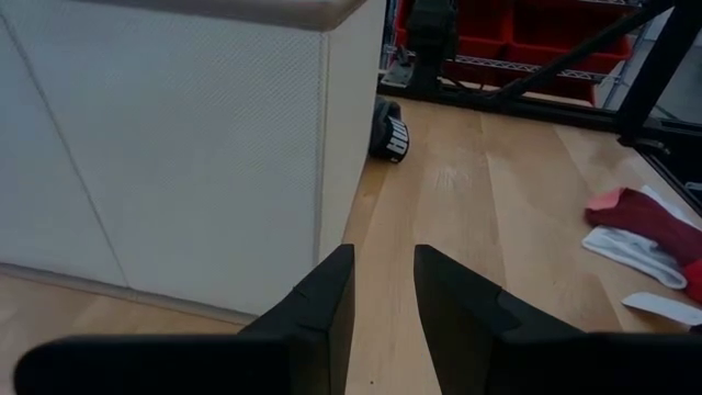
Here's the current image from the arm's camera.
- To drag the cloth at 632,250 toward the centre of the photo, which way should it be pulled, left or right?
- left
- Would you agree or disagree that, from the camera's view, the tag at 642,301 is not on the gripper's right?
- disagree
